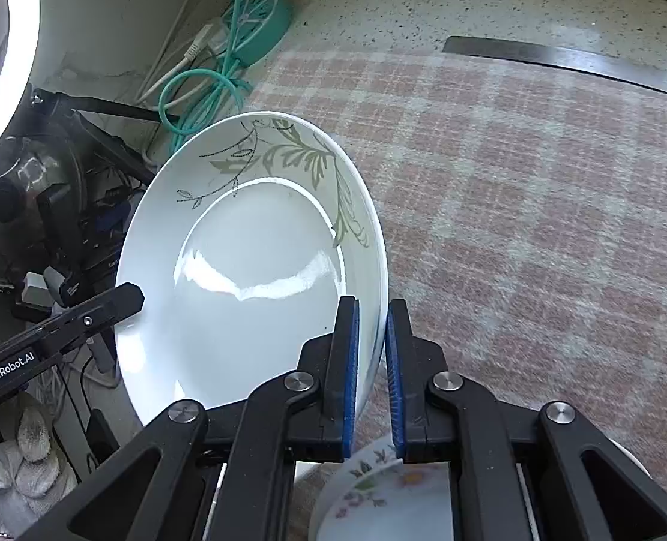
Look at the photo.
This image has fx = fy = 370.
what depth is the surface at (263, 240) at
182mm.

how much farther is the surface at (433, 299) compared to the surface at (517, 423)
131mm.

Is the surface at (320, 110) nearer than 100mm to the camera or not? True or false?
False.

What's the range from the camera to the surface at (543, 275)?
172mm.

